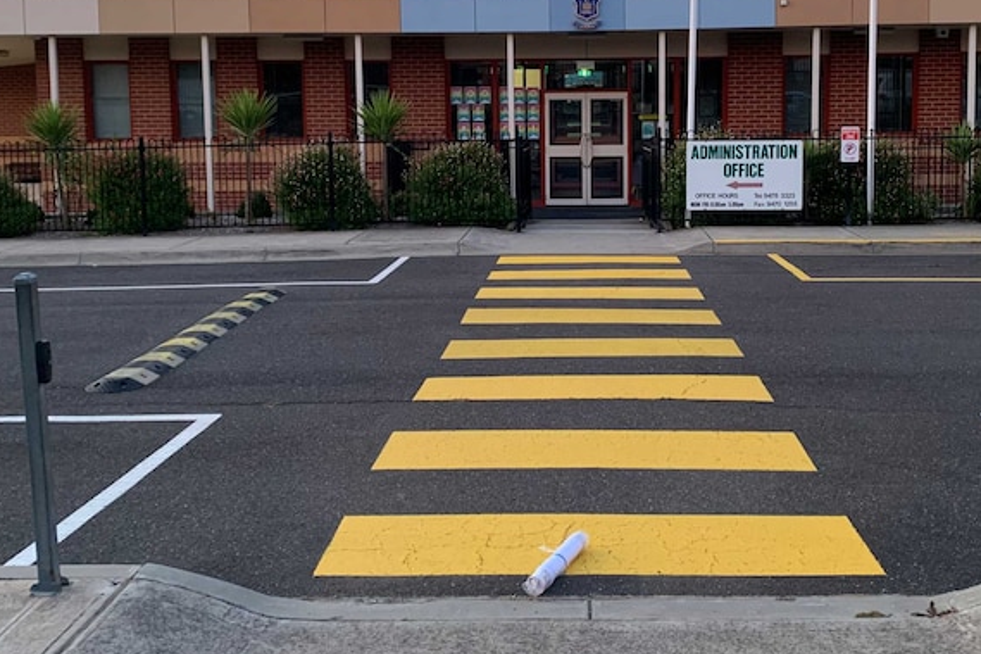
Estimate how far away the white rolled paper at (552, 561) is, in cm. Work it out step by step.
Edges: (584, 531), (527, 595)
Physical size ≈ 35.7 cm
Size in pixels = sqrt((584 - 527)^2 + (595 - 531)^2) = 86 px
Focal length ≈ 980 px
Depth = focal length * physical size / size in pixels = 980 * 35.7 / 86 = 406.8 cm
